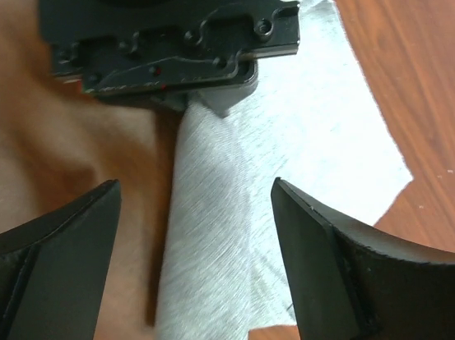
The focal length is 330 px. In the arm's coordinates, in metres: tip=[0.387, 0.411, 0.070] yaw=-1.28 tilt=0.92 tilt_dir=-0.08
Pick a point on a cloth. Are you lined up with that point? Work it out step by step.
Cloth: at (311, 130)
Where the gripper would land if lowered vertically: (159, 174)
Gap right in the image ≈ 0.118 m
Gap up in the image ≈ 0.027 m
Image right, in the arm's axes = (cos(yaw), sin(yaw)) = (cos(-1.28), sin(-1.28)) = (0.287, -0.958)
Image up, in the arm's axes = (-sin(yaw), cos(yaw)) = (0.958, 0.287)
Move = gap right * image right + gap up * image up = 0.118 * (0.287, -0.958) + 0.027 * (0.958, 0.287) = (0.060, -0.105) m
Target = tip + move = (0.387, 0.411) + (0.060, -0.105) = (0.447, 0.306) m
Distance to move = sqrt(0.060^2 + (-0.105)^2) = 0.121 m
Lined up (within 0.02 m)? 0.121 >= 0.02, so no
